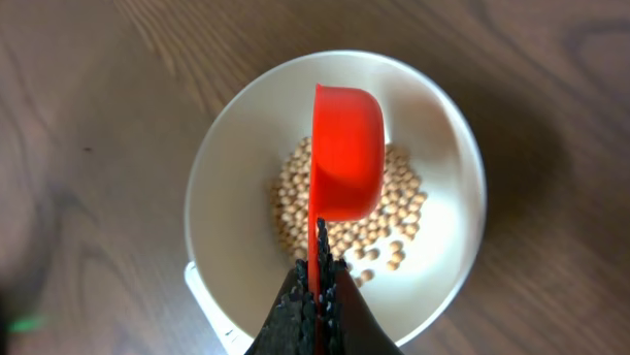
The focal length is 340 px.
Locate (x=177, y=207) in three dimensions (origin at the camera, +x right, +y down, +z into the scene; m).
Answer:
(-0.141, 0.031, 0.340)

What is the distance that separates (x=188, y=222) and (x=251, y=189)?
5.4 centimetres

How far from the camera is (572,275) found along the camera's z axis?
0.21 m

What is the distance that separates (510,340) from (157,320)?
29.7 centimetres

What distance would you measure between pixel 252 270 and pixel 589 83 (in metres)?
0.27

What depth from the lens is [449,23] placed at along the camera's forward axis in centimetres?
28.3

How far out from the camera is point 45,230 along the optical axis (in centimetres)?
40.6

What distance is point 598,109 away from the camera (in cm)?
23.0

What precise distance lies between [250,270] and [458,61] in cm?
22.8

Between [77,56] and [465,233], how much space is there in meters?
0.56

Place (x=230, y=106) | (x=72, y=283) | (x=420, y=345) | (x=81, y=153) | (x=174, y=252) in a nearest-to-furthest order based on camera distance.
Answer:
(x=230, y=106) < (x=420, y=345) < (x=174, y=252) < (x=72, y=283) < (x=81, y=153)

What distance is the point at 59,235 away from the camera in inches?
15.54

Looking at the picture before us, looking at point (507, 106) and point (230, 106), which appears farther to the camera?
point (507, 106)

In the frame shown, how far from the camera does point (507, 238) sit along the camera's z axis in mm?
231

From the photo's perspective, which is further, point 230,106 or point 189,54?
point 189,54

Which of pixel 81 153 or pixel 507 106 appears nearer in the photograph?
pixel 507 106

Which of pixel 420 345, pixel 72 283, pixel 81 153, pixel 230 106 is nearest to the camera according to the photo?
pixel 230 106

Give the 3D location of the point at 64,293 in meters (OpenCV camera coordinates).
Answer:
(-0.283, 0.131, 0.369)

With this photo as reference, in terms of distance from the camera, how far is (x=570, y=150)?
0.755ft

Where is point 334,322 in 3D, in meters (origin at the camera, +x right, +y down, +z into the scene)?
(0.004, 0.028, 0.065)

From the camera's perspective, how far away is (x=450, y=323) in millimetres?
231

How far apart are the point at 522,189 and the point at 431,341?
12.3cm

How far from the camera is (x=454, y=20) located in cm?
28.2
